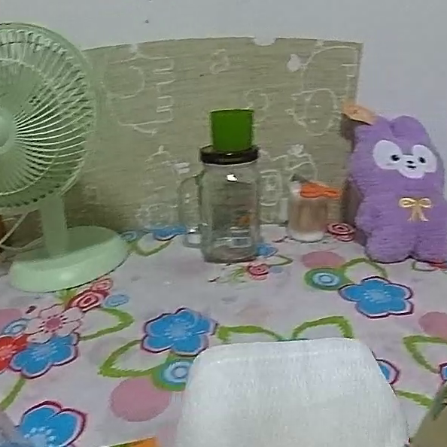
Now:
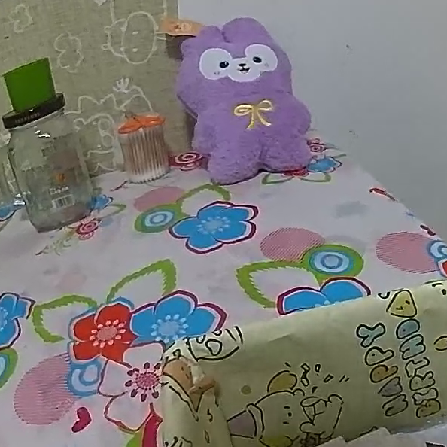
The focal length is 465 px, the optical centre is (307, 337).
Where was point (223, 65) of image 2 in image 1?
[394, 158]
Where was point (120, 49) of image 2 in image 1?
[302, 117]
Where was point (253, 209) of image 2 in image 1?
[409, 290]
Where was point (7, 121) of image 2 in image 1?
[205, 156]
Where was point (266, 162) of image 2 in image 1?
[416, 251]
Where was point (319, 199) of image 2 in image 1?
out of view
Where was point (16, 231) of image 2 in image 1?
[180, 254]
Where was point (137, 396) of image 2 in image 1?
hidden
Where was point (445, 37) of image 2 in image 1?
out of view
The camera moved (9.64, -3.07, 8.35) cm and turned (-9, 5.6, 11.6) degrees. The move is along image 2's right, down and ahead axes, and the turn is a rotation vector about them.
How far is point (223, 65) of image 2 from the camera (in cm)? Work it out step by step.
Match in image 1: (394, 158)
Lens distortion: too large to triangulate
Depth by eye ≈ 45.0 cm
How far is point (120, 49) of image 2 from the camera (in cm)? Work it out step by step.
Match in image 1: (302, 117)
Lens distortion: too large to triangulate
Depth by eye ≈ 46.4 cm
